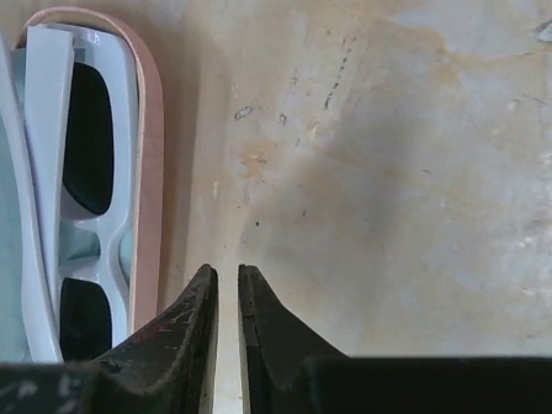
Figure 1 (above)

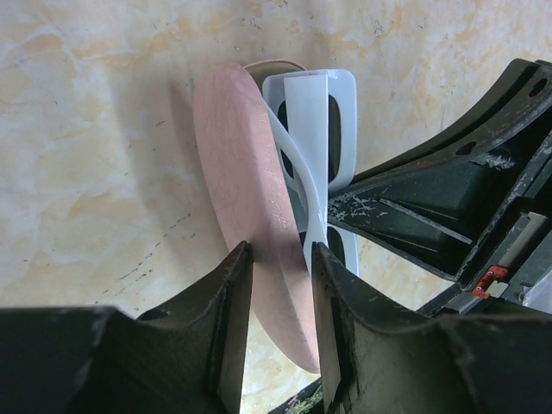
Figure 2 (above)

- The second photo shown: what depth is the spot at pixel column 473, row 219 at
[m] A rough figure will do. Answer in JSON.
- {"estimate_m": 0.16}
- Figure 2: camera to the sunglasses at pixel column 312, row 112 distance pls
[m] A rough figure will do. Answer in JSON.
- {"estimate_m": 0.15}
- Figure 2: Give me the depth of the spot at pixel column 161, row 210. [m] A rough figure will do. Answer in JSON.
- {"estimate_m": 0.18}
